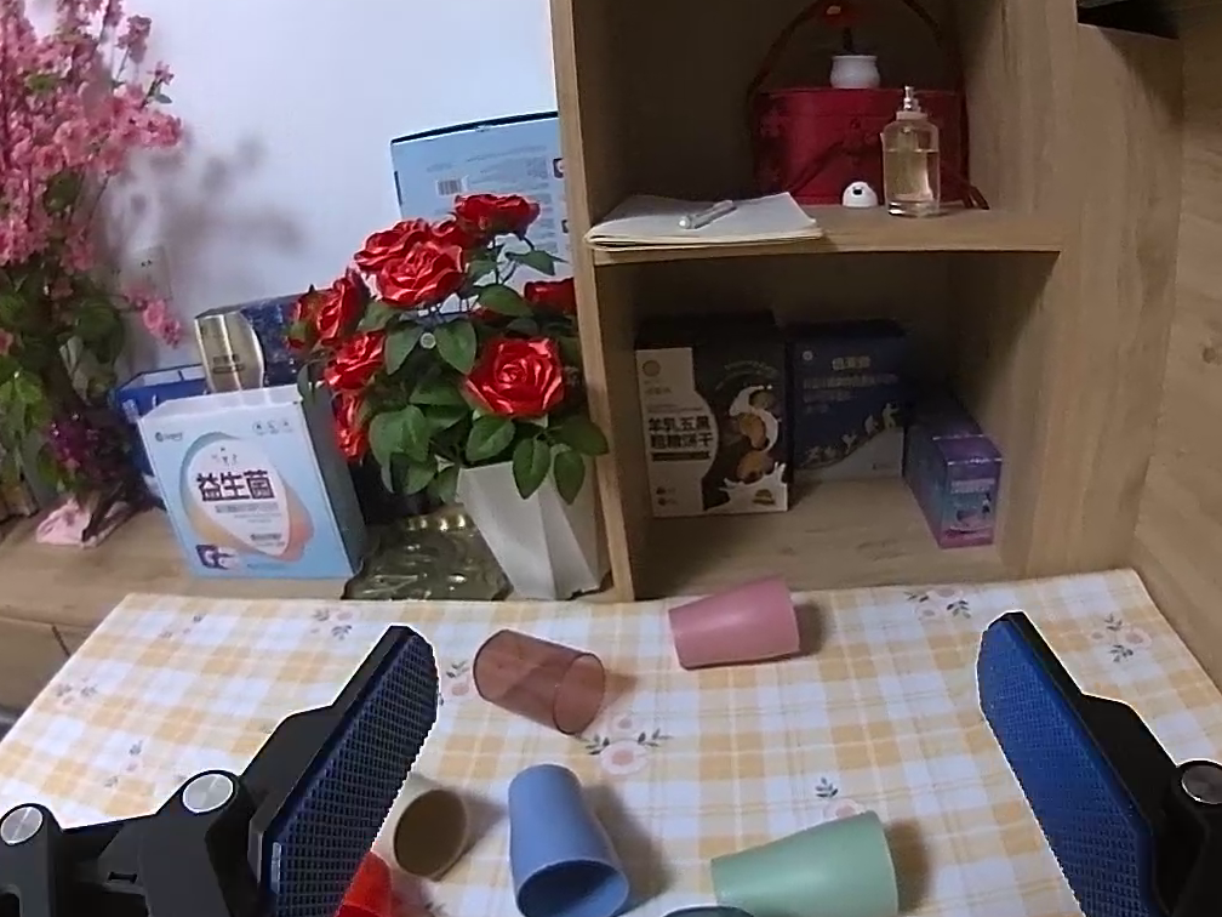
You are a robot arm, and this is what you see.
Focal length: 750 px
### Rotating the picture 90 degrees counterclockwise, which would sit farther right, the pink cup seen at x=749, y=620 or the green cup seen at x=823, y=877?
the green cup

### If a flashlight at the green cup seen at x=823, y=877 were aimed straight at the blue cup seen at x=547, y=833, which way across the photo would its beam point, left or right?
left

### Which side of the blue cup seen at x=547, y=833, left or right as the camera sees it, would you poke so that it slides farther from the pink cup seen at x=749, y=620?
right

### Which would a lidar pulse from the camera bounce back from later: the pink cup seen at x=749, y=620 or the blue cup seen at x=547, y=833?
the pink cup

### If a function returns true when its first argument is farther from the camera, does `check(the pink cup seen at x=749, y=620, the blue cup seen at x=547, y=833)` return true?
yes

